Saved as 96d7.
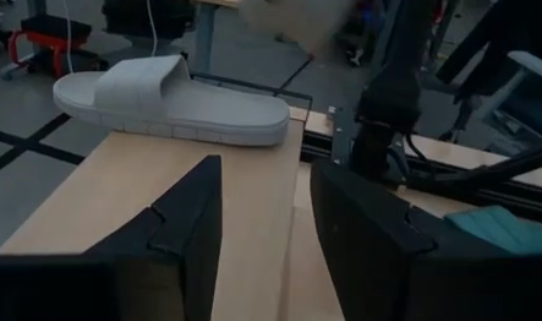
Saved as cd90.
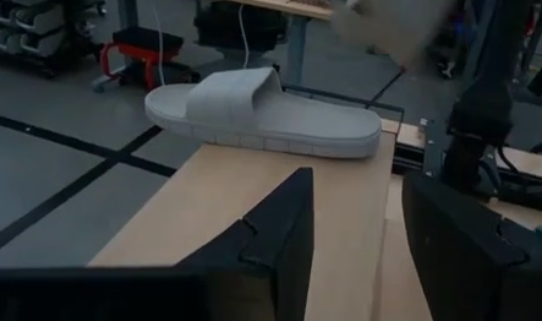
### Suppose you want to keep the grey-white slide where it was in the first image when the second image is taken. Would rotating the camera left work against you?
yes

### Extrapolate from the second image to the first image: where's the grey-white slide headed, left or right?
left

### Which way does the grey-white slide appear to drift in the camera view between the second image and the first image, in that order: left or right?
left

